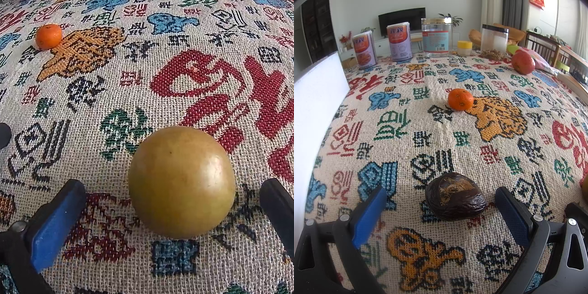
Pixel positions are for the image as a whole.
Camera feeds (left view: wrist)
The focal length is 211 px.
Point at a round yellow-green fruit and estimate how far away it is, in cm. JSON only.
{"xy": [182, 181], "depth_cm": 7.2}
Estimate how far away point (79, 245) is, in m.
0.091
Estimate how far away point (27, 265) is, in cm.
4.2
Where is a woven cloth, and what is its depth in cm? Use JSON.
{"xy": [202, 77], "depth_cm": 16.4}
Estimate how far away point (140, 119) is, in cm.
14.0
